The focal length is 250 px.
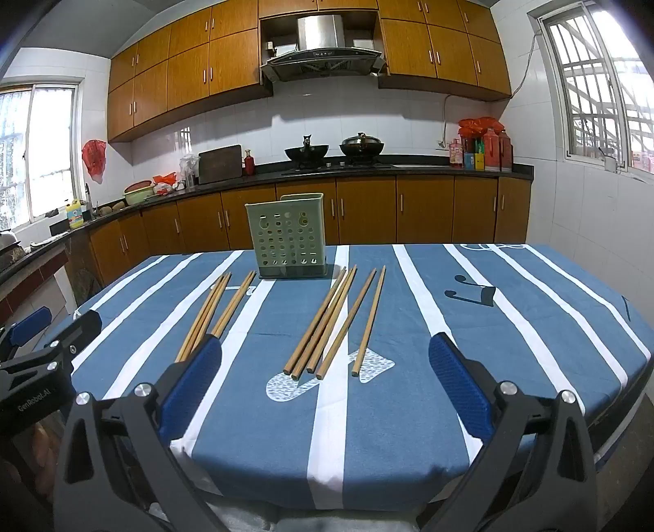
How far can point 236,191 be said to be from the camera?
1.499m

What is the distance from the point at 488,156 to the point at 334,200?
130.3 cm

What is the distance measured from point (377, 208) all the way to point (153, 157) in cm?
219.7

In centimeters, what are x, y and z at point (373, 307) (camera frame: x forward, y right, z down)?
(34.6, 6.7, 5.7)

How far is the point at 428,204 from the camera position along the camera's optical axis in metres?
1.507

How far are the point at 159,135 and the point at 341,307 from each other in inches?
101.73

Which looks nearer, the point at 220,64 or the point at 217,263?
the point at 217,263

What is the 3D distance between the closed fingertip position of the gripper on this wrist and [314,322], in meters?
0.197

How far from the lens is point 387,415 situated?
7.50 inches

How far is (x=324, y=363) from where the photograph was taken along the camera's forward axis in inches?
10.11

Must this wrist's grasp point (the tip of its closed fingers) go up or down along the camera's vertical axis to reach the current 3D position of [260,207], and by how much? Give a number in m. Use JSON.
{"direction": "up", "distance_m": 0.136}

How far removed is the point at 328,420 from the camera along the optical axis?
0.627 feet

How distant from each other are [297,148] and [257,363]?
5.144 feet

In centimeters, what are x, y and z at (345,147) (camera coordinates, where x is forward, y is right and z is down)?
(162.2, 13.4, -83.2)

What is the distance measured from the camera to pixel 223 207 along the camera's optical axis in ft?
5.046

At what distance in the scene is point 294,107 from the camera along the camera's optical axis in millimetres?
1761

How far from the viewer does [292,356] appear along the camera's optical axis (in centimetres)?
26.5

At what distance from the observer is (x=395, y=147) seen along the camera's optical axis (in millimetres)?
1870

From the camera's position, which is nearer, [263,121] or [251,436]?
[251,436]

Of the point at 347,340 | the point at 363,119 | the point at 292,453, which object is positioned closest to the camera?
the point at 292,453

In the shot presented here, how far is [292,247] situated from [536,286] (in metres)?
0.468

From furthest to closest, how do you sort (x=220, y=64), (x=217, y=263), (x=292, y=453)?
(x=220, y=64)
(x=217, y=263)
(x=292, y=453)

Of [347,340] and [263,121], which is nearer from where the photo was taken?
[347,340]

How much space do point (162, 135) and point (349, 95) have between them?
1791 mm

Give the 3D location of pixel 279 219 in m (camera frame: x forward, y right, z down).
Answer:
(0.413, -0.078, -0.079)

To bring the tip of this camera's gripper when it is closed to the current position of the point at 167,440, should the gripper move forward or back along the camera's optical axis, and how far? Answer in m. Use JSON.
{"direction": "back", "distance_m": 0.077}

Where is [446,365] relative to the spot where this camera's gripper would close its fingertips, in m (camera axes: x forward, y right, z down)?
(-0.041, 0.048, 0.003)
